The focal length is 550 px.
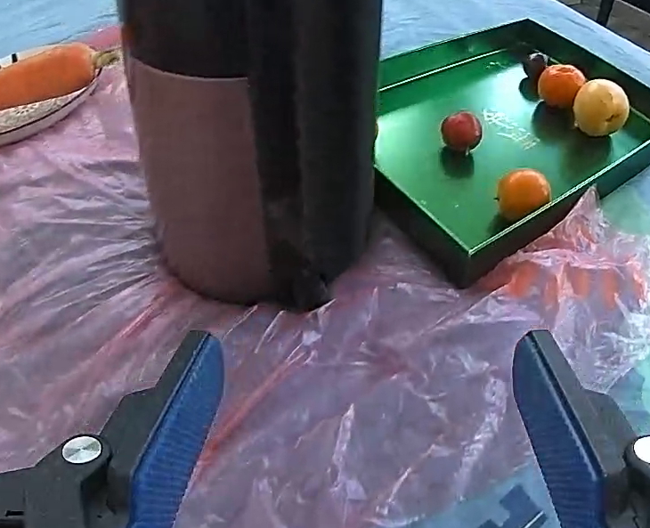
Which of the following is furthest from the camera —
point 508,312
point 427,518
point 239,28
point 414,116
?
point 414,116

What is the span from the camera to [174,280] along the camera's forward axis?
35.3 cm

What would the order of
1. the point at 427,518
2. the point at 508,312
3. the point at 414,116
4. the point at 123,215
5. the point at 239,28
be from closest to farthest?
1. the point at 239,28
2. the point at 427,518
3. the point at 508,312
4. the point at 123,215
5. the point at 414,116

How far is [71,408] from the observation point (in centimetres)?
27.7

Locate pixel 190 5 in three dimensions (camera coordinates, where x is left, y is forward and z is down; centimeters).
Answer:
(5.7, 20.1, -10.4)

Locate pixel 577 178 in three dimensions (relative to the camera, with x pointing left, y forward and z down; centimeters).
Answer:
(-20.1, 39.9, -6.5)

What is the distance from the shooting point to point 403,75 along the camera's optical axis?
1.606 feet

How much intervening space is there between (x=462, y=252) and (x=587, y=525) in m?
0.256

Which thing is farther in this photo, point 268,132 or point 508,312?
point 508,312

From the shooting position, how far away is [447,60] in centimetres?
51.0

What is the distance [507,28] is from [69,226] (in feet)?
1.555

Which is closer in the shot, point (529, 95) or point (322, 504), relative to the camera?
point (322, 504)

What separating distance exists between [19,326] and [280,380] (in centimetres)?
17.4

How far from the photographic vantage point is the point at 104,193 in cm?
38.1

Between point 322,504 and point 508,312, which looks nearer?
point 322,504

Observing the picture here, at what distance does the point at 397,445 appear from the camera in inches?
10.38

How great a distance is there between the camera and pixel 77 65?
0.466 m

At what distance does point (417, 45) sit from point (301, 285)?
0.342 metres

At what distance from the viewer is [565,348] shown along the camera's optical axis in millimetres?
288

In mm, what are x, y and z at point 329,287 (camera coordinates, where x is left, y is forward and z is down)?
(-2, 335, 14)

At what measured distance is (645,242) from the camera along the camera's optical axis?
329 mm

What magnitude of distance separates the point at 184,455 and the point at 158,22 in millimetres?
186

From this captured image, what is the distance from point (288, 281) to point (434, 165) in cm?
16.7
